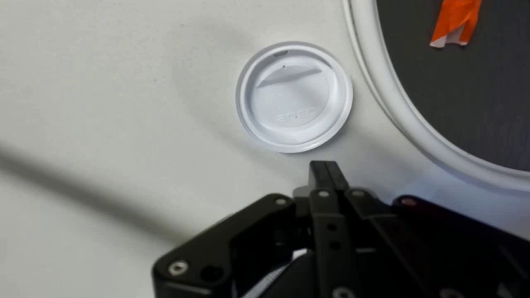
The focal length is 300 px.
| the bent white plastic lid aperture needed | 9.3 centimeters |
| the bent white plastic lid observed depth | 24.3 centimeters |
